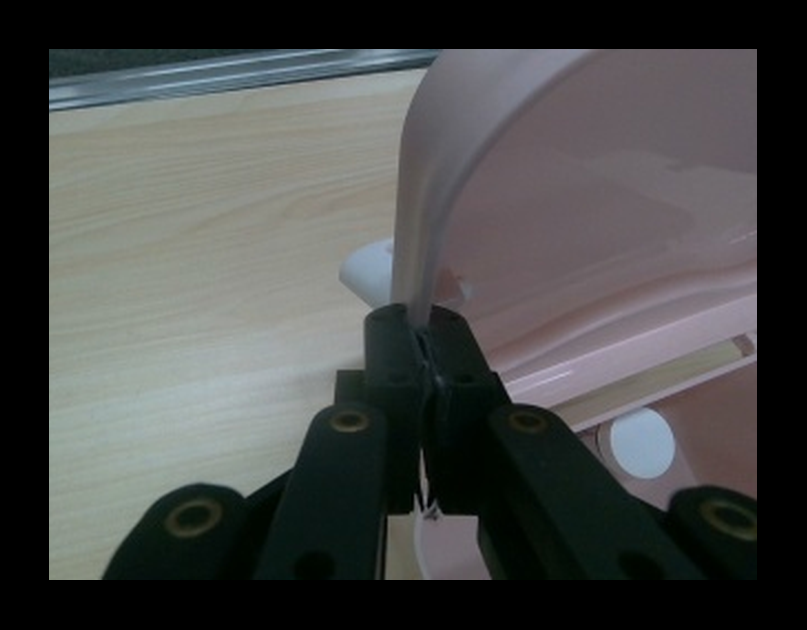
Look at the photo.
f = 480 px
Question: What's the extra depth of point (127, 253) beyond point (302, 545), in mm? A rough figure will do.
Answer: 264 mm

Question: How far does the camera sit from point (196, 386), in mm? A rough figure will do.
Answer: 300 mm

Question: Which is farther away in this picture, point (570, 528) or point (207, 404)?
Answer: point (207, 404)

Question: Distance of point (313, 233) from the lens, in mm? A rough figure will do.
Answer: 343 mm

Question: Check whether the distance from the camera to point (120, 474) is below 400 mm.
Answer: yes

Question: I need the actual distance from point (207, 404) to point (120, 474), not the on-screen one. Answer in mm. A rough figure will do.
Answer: 65 mm

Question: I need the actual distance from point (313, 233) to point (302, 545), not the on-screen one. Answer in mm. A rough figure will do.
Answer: 308 mm

